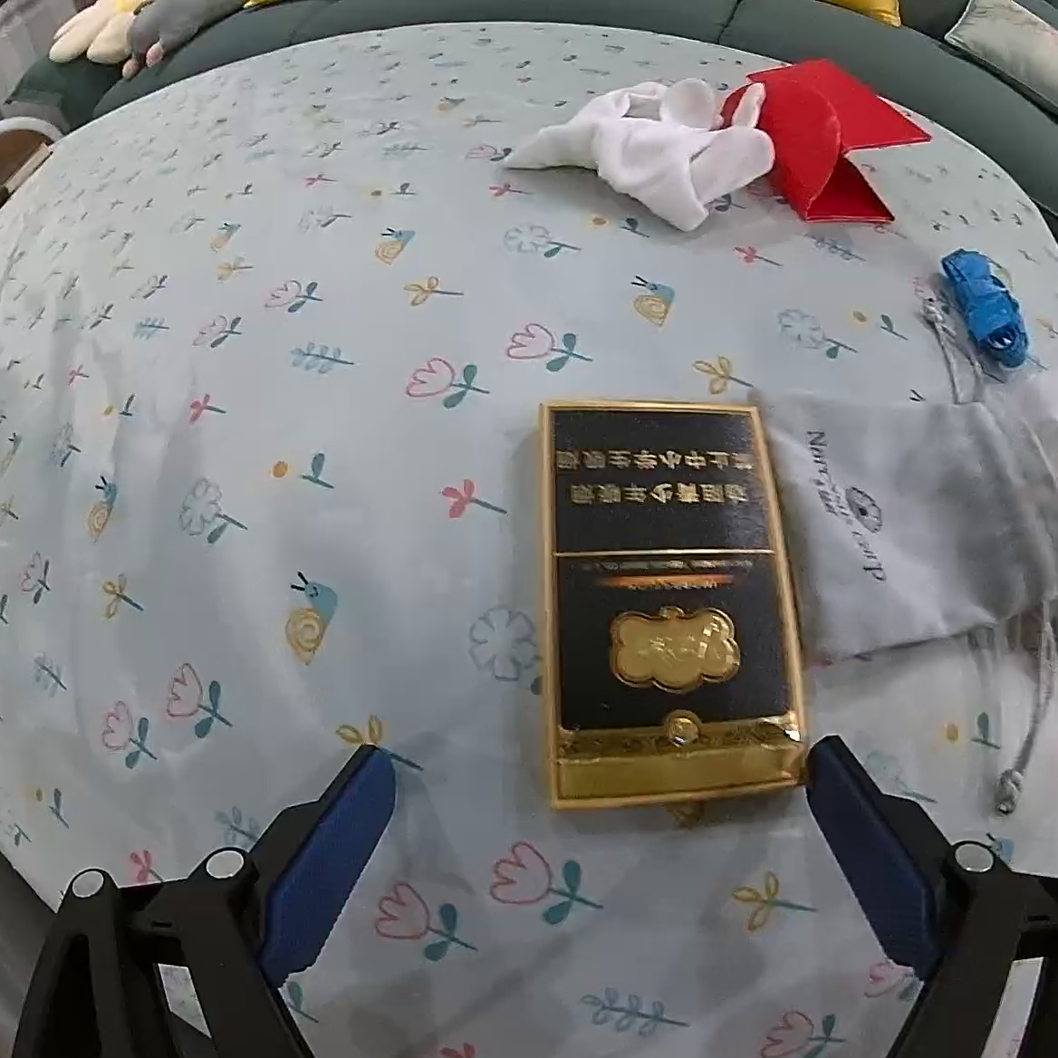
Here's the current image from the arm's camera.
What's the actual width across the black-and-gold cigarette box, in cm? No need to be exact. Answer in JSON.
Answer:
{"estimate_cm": 5}
